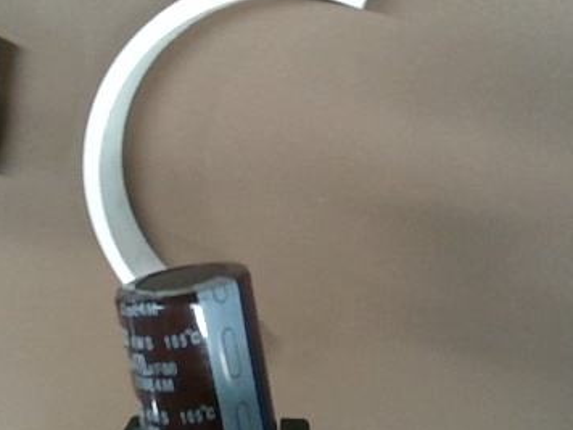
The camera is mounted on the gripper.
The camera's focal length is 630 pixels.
Out of the white curved strip at 121,118 and the dark brown capacitor at 195,380, which is closer in? The dark brown capacitor.
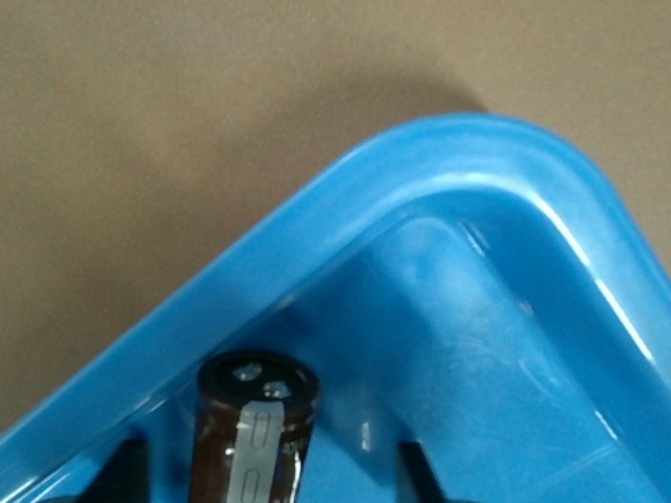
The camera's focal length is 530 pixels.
Out of the point at 429,238 and the tray at 478,166, which is closer in? The tray at 478,166.
